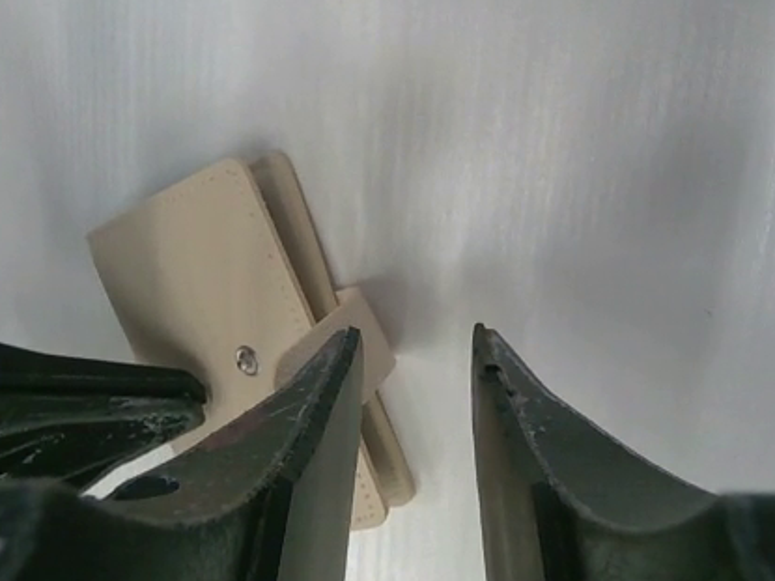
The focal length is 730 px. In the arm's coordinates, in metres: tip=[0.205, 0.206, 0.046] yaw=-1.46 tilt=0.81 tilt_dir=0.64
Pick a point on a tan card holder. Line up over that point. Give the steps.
Tan card holder: at (213, 268)
Spot straight below the gripper: (487, 303)
Gap right in the image ≈ -0.075 m
Gap up in the image ≈ 0.003 m
Image right, in the arm's axes = (cos(yaw), sin(yaw)) = (cos(-1.46), sin(-1.46)) = (0.111, -0.994)
Image up, in the arm's axes = (-sin(yaw), cos(yaw)) = (0.994, 0.111)
Move = gap right * image right + gap up * image up = -0.075 * (0.111, -0.994) + 0.003 * (0.994, 0.111) = (-0.005, 0.075) m
Goal = tip + move = (0.205, 0.206) + (-0.005, 0.075) = (0.200, 0.281) m
Length of the move = sqrt((-0.005)^2 + 0.075^2) = 0.075 m
Lined up before moving (within 0.02 m)? 0.075 >= 0.02, so no
